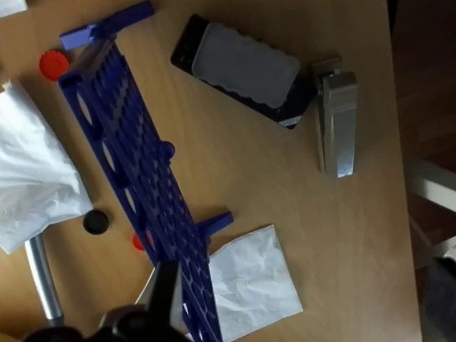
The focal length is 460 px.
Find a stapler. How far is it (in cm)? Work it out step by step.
Pixel: (339, 122)
Edges: (333, 58), (342, 177)
Size in the image = sqrt((342 - 333)^2 + (177 - 58)^2) = 119 px
Real size ≈ 13.7 cm
Depth = focal length * real size / size in the image = 460 * 13.7 / 119 = 53.0 cm
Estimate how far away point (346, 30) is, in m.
0.50
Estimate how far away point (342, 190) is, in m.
0.60
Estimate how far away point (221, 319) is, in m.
0.68
